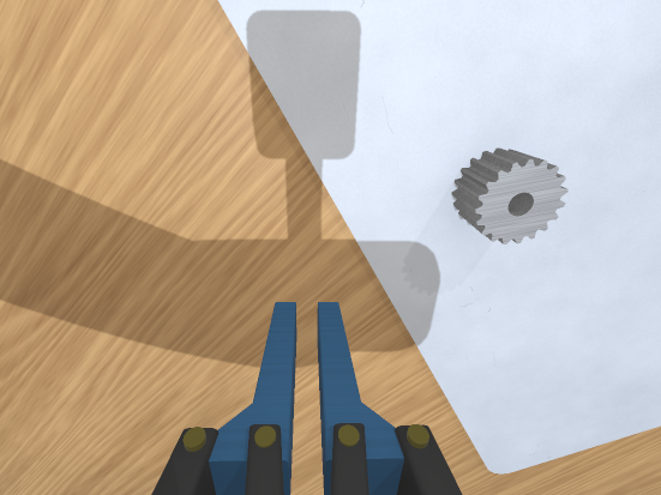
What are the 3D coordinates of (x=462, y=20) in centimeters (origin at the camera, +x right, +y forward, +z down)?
(4.7, 11.7, -8.2)

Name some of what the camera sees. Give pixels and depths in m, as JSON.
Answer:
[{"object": "gear", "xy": [500, 186], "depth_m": 0.124}]

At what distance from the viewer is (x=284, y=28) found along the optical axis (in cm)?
11.4

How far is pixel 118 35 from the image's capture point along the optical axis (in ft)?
0.368

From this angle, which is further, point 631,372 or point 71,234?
point 631,372

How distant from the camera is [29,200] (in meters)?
0.137

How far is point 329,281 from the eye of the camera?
167 millimetres

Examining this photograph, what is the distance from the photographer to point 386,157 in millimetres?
138

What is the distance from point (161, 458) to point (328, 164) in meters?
0.239

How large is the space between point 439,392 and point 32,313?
240 mm

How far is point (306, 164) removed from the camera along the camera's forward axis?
13.9cm

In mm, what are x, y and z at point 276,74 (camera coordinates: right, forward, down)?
(-21, 120, -66)

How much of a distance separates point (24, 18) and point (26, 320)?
0.474ft

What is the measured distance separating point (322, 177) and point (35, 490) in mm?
323

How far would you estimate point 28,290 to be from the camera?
0.157 meters

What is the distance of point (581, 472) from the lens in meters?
0.265
